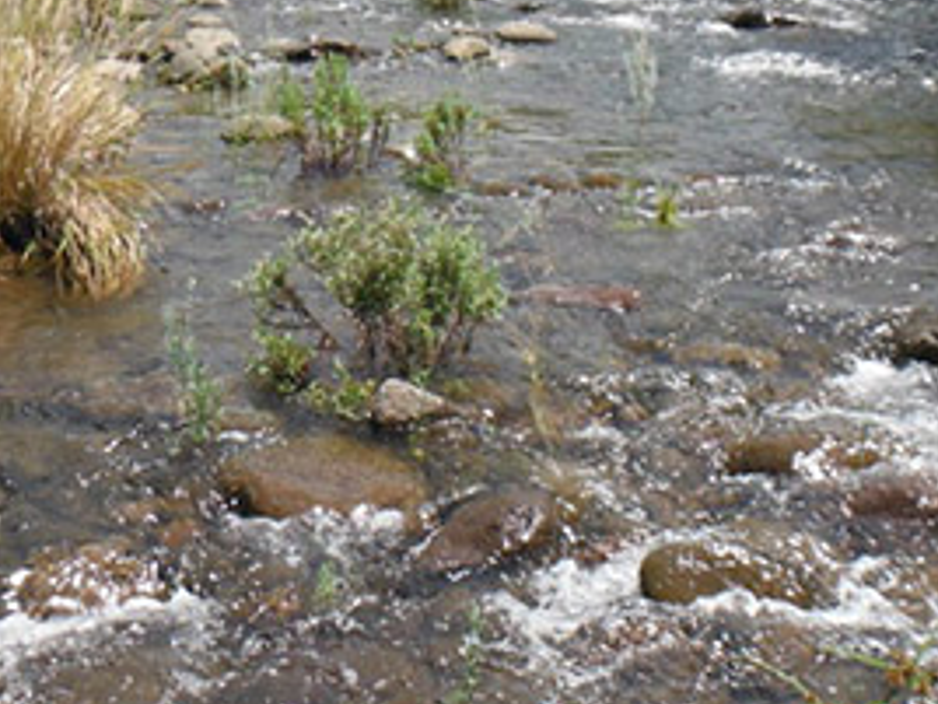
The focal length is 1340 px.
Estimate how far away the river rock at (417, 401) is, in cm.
512.5
